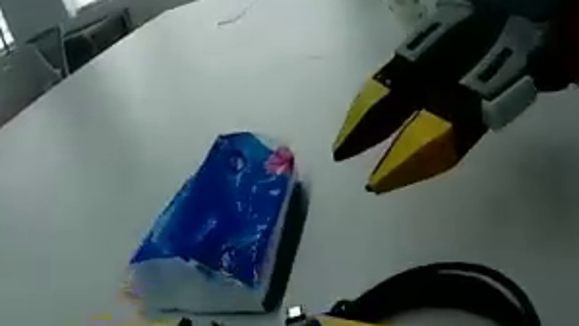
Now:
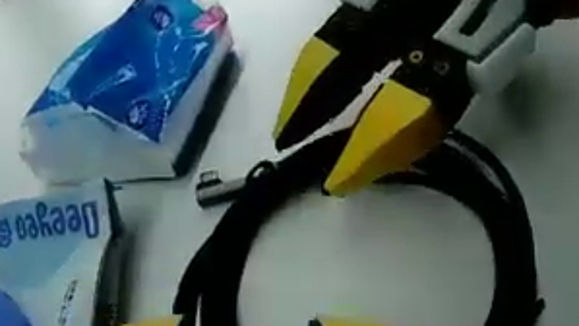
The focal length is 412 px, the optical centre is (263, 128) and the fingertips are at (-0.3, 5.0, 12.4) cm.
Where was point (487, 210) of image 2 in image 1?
[509, 323]
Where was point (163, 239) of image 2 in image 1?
out of view
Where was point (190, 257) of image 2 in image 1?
out of view
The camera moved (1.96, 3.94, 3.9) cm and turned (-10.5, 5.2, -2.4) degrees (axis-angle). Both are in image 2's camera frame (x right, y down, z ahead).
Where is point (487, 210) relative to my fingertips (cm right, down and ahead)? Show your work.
In image 1: (509, 323)
Lens distortion: too large to triangulate
Depth by eye ≈ 13.1 cm
Right of the camera ≈ 8.1 cm
Down from the camera ≈ 3.0 cm
Offset = (right, down, depth) - fingertips = (8.1, 3.0, 13.1) - (-0.3, 5.0, 12.4) = (8.4, -2.0, 0.7) cm
Between the fingers? no
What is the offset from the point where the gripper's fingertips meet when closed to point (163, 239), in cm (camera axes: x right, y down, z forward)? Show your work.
In image 1: out of view, so can't triangulate
Depth by eye ≈ 17.0 cm
Right of the camera ≈ -4.3 cm
Down from the camera ≈ 4.8 cm
Offset = (right, down, depth) - fingertips = (-4.3, 4.8, 17.0) - (-0.3, 5.0, 12.4) = (-4.0, -0.2, 4.6) cm
Between the fingers? no
